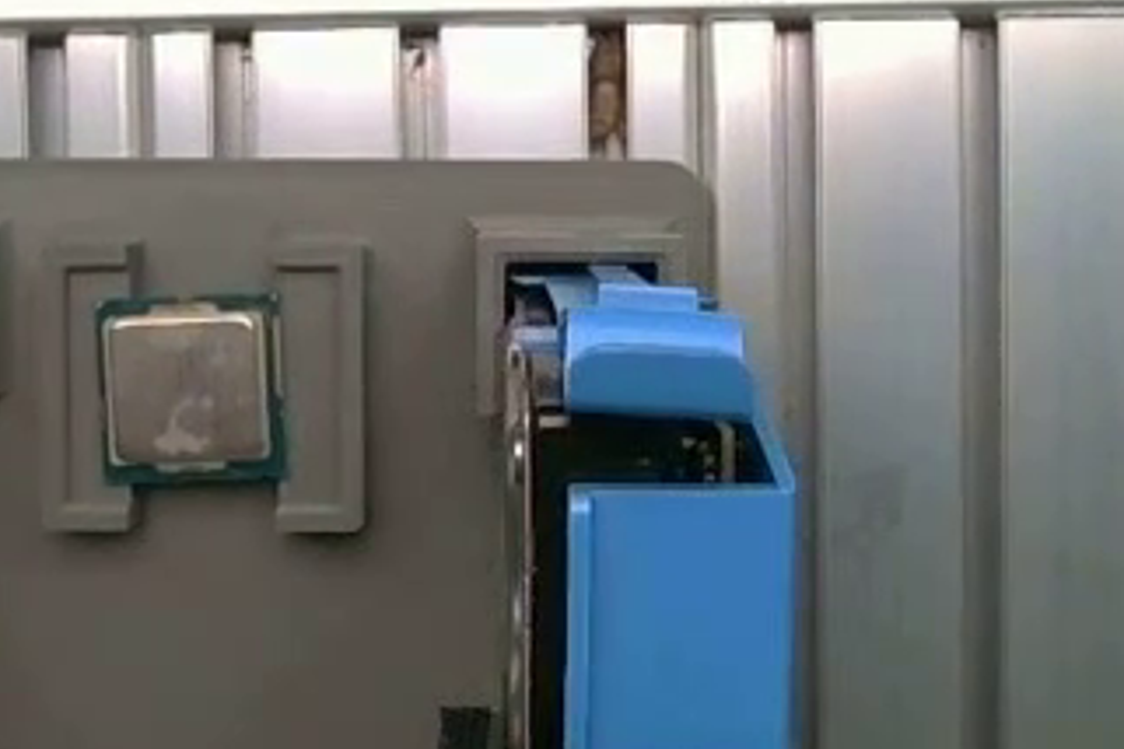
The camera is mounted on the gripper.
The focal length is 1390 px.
teleop here, will the processor chip located at column 187, row 365 fit between the pads at 1 centimetre open?
Answer:
No
What's the depth of the processor chip located at column 187, row 365 in this frame?
Answer:
27.8 centimetres or so.
